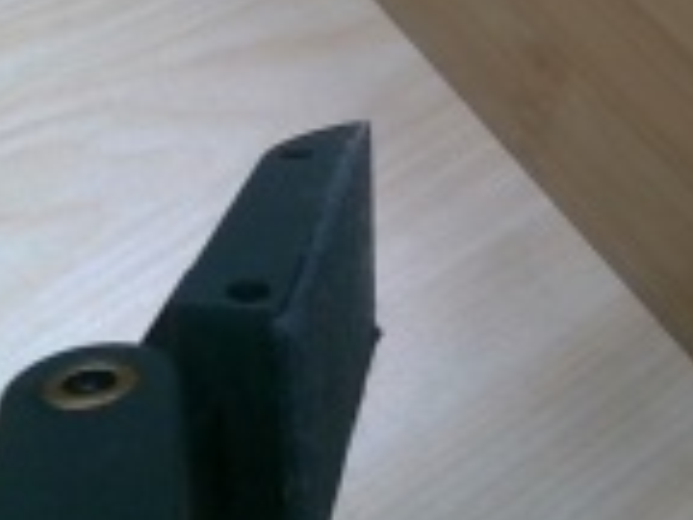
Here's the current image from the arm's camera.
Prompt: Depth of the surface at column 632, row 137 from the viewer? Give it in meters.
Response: About 0.160 m from the camera.

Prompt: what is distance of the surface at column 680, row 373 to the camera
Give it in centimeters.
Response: Somewhere near 17.5 cm.

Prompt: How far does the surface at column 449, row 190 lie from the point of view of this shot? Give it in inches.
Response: It's 7.8 in away.

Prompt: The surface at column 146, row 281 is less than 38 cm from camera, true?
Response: yes

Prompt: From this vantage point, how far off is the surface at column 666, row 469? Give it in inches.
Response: The surface at column 666, row 469 sits about 6.6 in away.

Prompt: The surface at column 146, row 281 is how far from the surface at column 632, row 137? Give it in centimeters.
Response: Straight line: 8.9 cm.

